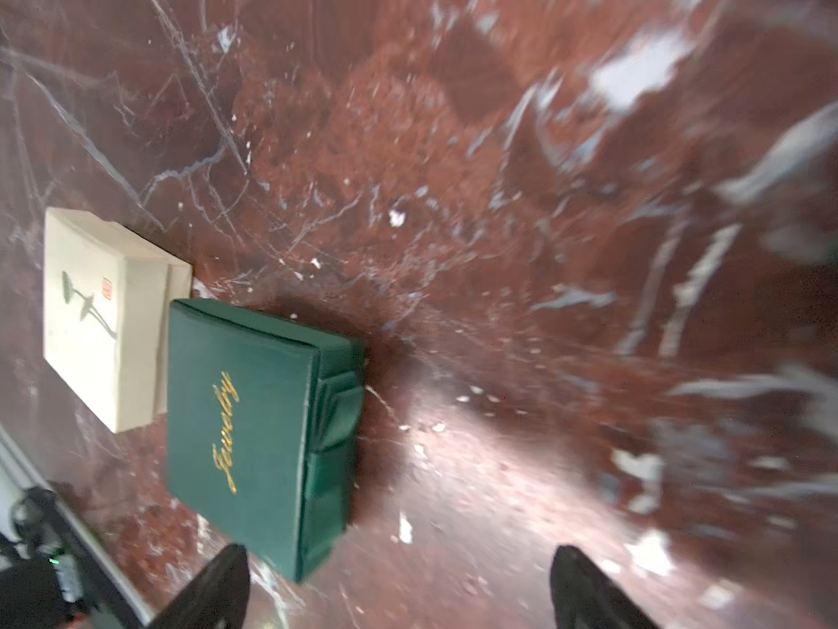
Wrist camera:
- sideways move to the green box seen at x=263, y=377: Left: 0.048m
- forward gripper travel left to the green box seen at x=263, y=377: 0.053m
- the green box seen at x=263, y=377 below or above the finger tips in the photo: Above
